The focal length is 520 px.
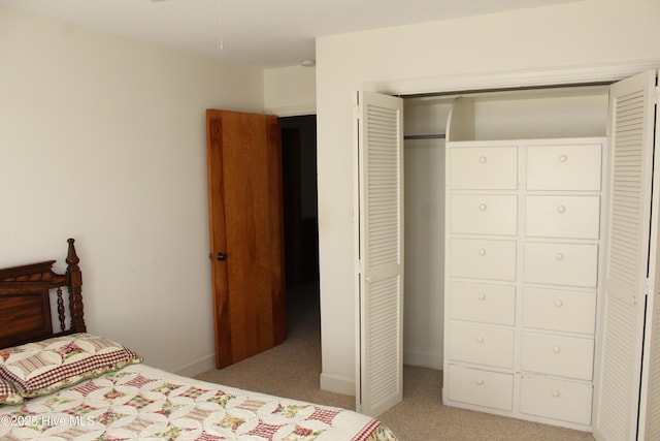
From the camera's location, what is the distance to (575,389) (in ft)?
9.93

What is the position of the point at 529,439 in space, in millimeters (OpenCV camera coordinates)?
(1125, 1232, 2947)

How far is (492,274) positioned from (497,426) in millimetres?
894

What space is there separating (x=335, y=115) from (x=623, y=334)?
212 centimetres

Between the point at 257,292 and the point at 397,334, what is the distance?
4.54 ft

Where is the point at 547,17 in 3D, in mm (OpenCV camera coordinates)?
(1193, -1116, 2873)

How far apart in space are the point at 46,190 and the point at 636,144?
309 centimetres

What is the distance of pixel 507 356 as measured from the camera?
320 centimetres

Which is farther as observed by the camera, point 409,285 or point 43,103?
point 409,285

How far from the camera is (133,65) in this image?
133 inches

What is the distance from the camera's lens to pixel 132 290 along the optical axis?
3434 millimetres

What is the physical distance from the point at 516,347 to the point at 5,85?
3202 mm

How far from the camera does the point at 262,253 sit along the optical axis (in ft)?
14.3

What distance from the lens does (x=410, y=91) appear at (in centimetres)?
328

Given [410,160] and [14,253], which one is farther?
[410,160]

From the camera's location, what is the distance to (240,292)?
4.16 meters

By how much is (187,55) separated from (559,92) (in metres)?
2.56

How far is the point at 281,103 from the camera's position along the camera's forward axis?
448 cm

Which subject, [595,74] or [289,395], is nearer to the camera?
[595,74]

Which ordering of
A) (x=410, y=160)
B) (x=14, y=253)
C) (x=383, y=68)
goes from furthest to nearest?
(x=410, y=160), (x=383, y=68), (x=14, y=253)

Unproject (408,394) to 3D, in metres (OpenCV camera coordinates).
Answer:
(0.54, 1.18, 3.56)

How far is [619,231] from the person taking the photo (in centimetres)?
271

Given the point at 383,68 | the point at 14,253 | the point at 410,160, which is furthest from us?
the point at 410,160
